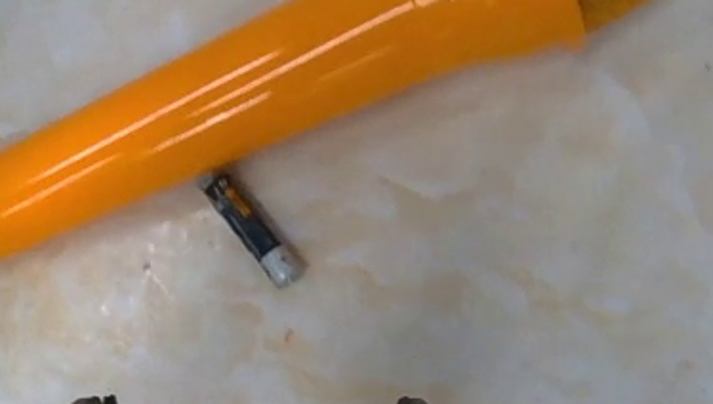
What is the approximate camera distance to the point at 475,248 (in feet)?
0.779

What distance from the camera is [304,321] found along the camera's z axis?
0.246 m

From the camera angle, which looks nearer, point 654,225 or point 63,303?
point 654,225

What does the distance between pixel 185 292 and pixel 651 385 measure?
0.137 meters

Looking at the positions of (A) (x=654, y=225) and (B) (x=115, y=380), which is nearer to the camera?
(A) (x=654, y=225)

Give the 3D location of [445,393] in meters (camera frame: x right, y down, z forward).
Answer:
(0.025, 0.055, 0.234)

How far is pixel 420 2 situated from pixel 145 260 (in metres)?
0.117

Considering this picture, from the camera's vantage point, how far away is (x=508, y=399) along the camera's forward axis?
230 mm

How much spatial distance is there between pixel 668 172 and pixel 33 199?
0.585ft

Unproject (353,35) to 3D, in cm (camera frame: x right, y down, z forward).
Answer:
(-0.1, -4.2, 21.6)

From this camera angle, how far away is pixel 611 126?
0.234 meters

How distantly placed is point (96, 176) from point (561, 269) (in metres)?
0.134

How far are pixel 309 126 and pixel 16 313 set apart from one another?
0.123 meters

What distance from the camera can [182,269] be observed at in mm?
257

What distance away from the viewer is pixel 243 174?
10.06 inches

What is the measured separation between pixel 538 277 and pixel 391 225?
4.4 cm

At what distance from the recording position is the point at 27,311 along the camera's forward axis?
26.7cm

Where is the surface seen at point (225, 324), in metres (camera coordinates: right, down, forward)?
(-0.041, 0.038, 0.251)

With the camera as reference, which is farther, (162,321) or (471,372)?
(162,321)

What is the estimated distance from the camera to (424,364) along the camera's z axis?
0.237 m

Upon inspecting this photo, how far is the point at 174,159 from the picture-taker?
9.14 inches
